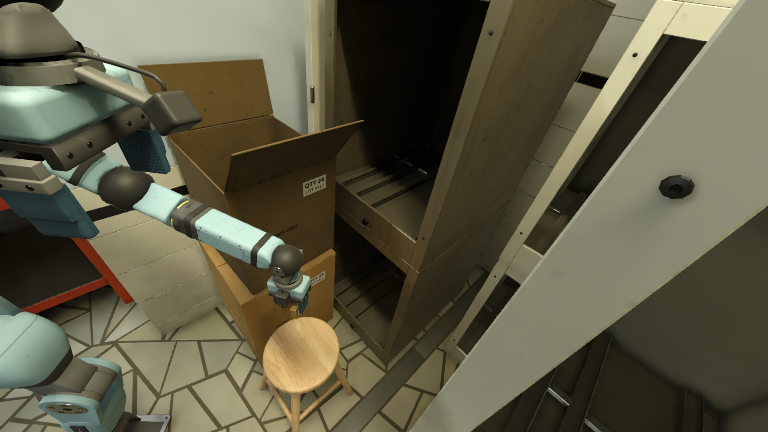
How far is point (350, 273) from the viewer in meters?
1.85

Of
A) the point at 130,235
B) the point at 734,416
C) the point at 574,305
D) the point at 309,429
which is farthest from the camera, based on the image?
the point at 309,429

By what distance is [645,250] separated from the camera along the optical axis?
0.407 feet

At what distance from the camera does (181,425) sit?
1.21 meters

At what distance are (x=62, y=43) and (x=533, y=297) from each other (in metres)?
0.35

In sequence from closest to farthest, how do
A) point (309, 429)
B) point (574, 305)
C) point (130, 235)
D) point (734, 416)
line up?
point (574, 305) → point (734, 416) → point (130, 235) → point (309, 429)

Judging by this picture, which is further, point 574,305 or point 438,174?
point 438,174

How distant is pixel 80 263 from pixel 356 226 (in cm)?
152.6

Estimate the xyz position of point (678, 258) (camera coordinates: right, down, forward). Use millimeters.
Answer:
(125, 18, 117)

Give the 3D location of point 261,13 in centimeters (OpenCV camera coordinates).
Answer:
(-44.9, -74.1, 101.2)

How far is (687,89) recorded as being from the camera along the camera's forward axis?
98mm

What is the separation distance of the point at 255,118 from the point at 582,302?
126.5cm

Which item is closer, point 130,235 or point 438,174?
point 438,174

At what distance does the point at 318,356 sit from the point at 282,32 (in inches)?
50.69

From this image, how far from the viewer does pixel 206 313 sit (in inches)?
63.07

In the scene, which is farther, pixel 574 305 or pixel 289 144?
pixel 289 144

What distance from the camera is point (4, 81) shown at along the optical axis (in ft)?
0.58

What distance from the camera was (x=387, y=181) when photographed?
1236mm

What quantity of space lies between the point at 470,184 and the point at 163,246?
1313mm

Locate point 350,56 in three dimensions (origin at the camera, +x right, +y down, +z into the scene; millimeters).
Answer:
(-117, -556, 963)

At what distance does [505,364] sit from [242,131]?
1228mm

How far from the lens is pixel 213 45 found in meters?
0.96

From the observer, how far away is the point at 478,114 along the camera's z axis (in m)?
0.64
